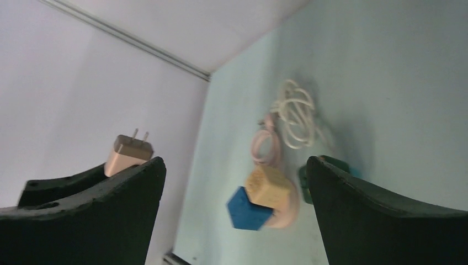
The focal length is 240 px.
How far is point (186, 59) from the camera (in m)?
0.971
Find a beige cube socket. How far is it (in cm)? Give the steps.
Position in the image: (267, 183)
Edges: (246, 179), (289, 194)
Span in pixels = √((289 − 246)² + (194 − 179)²) = 46 px
Real span ≈ 8.1 cm
Distance from the camera = focal length × real span / span in pixels = 240 × 8.1 / 46 = 42.3 cm
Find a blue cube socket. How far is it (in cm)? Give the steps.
Position in the image: (250, 215)
Edges: (229, 200), (262, 225)
Span in pixels = √((262 − 229)² + (225 − 200)²) = 41 px
Real span ≈ 7.8 cm
Distance from the camera = focal length × real span / span in pixels = 240 × 7.8 / 41 = 45.7 cm
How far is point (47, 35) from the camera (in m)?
0.752
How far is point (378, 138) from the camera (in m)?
0.361
